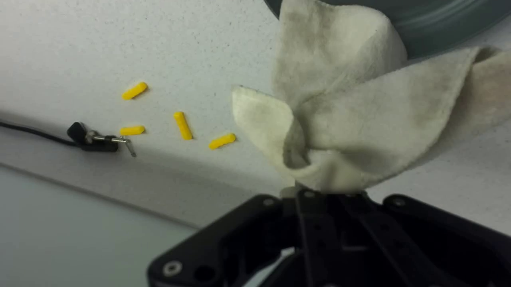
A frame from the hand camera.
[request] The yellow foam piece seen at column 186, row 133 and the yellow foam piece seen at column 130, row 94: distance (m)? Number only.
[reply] 0.109
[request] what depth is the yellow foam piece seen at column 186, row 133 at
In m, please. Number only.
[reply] 0.493
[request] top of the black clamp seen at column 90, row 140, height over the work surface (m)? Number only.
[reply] 0.030
